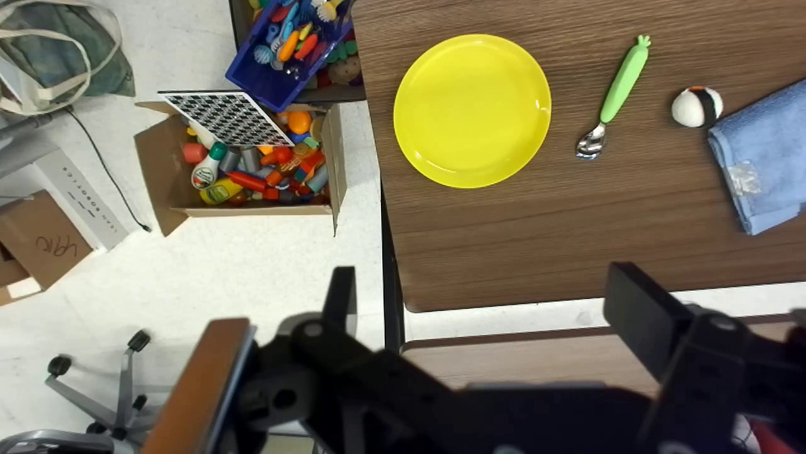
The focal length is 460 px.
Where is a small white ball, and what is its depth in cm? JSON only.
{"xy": [687, 106], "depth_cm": 52.3}
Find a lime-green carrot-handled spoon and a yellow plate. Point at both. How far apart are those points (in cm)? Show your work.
Lime-green carrot-handled spoon: pixel (592, 142), depth: about 56.8 cm
Yellow plate: pixel (474, 96), depth: about 55.8 cm
Difference in the image plane: about 15.6 cm
Depth difference = 56.8 - 55.8 = 1.0 cm
Total distance = sqrt(difference in the image plane^2 + depth difference^2) = sqrt(15.6^2 + 1.0^2) = 15.6 cm
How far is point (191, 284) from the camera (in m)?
1.662
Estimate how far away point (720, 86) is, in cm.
53.0
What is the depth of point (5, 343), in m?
1.863
